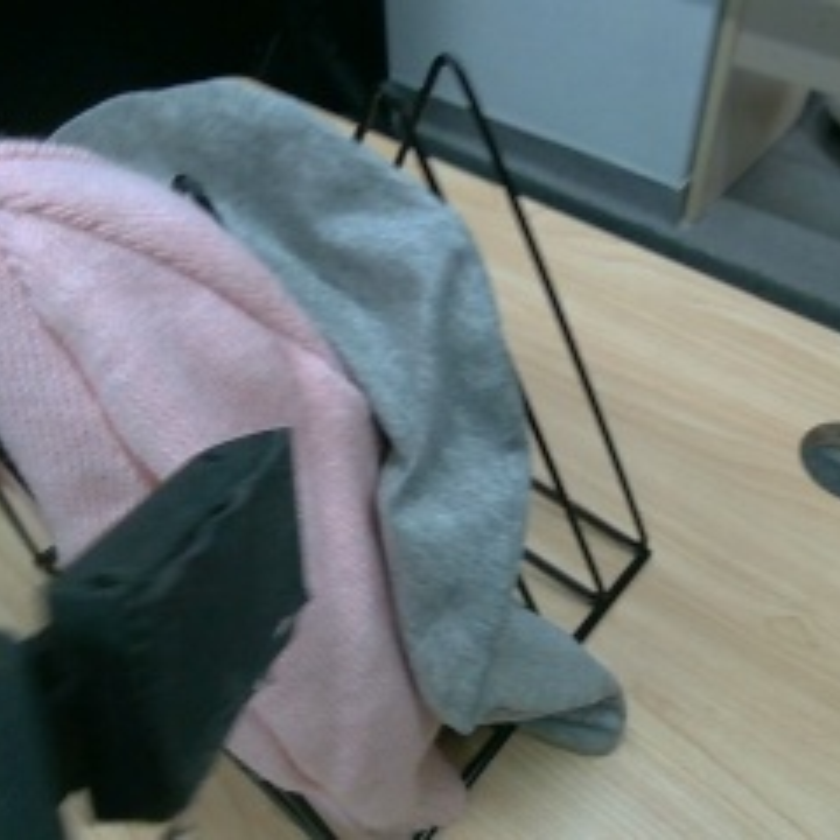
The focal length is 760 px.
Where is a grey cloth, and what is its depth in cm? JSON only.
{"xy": [362, 243], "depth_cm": 17.6}
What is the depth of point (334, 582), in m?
0.168
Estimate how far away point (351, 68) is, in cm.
147.8
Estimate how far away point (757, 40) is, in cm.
127.0
